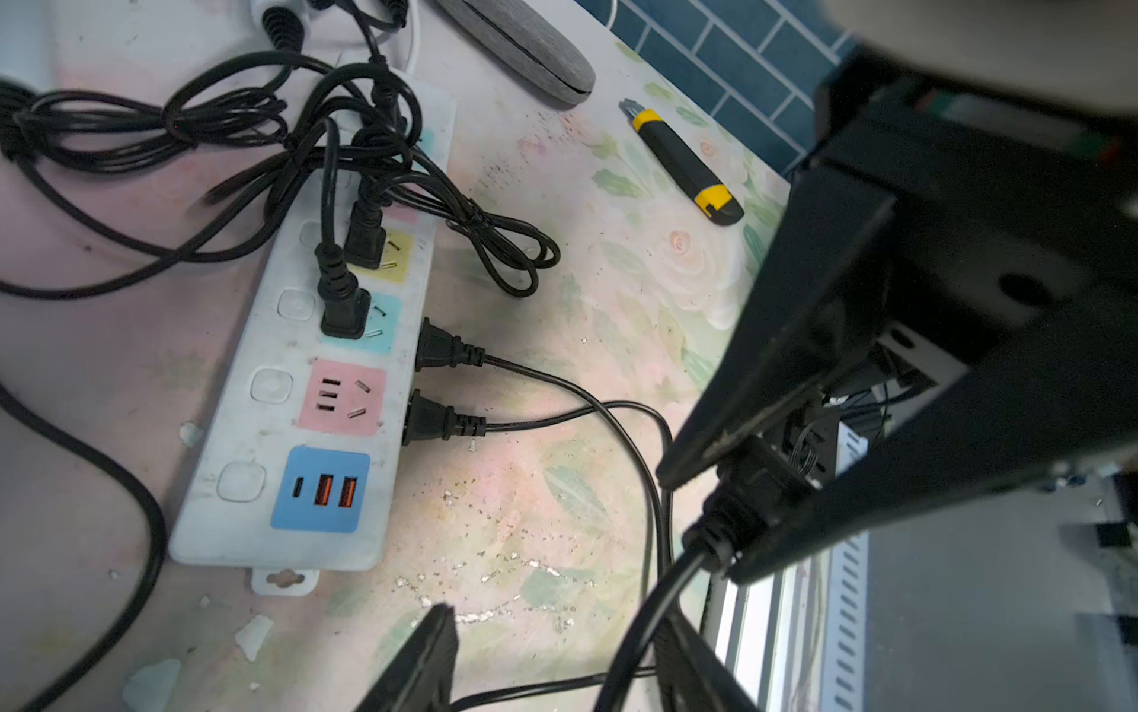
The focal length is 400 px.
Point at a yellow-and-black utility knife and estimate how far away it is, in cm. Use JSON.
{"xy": [683, 164], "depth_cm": 39.6}
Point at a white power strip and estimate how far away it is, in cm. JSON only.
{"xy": [259, 431], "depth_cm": 17.5}
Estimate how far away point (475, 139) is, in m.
0.317
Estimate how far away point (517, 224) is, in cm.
24.6
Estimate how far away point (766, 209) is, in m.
0.453
